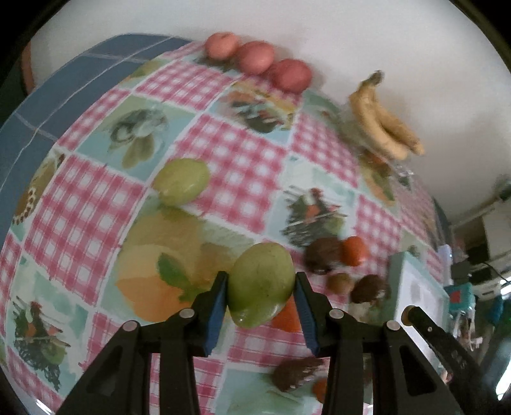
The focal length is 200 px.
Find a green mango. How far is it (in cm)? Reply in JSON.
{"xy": [260, 283], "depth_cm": 10.1}
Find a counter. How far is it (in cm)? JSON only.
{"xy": [230, 159], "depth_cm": 20.8}
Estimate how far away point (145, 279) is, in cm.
14.0
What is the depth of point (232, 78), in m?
0.266
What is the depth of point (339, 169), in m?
0.267
